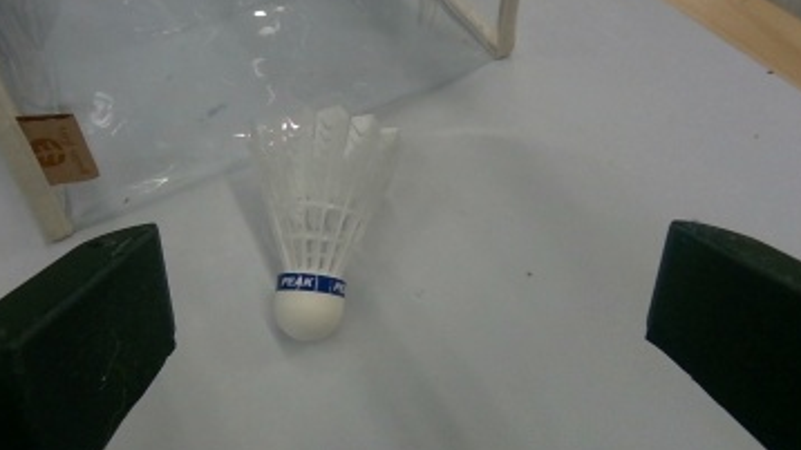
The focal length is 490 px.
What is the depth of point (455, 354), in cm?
18.8
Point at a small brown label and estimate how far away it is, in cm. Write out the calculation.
Position in the image: (57, 148)
Edges: (36, 158), (82, 135)
Apparent span = sqrt((82 - 36)**2 + (158 - 135)**2) = 51 px
Actual span ~ 2.0 cm
Depth = focal length * actual span / apparent span = 490 * 2.0 / 51 = 19.2 cm
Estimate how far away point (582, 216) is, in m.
0.221
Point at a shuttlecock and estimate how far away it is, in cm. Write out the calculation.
Position in the image: (316, 233)
Edges: (325, 108), (325, 334)
Apparent span = 334 - 108 = 226 px
Actual span ~ 8.0 cm
Depth = focal length * actual span / apparent span = 490 * 8.0 / 226 = 17.3 cm
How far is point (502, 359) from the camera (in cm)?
18.8
